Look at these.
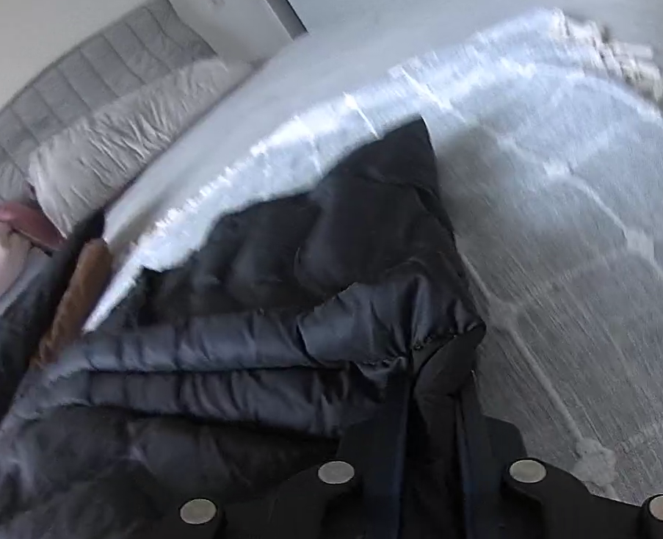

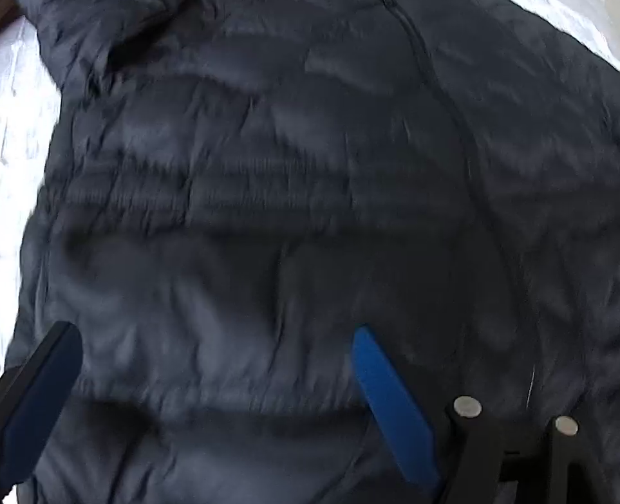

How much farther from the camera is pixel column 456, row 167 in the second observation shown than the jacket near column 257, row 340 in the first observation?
0.072 meters.
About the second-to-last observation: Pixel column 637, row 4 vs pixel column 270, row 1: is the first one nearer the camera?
Yes.
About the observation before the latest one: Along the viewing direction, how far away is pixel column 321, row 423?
Around 0.174 meters.
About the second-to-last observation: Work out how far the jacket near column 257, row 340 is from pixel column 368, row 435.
Around 0.107 meters.
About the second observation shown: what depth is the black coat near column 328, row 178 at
Around 0.218 meters.
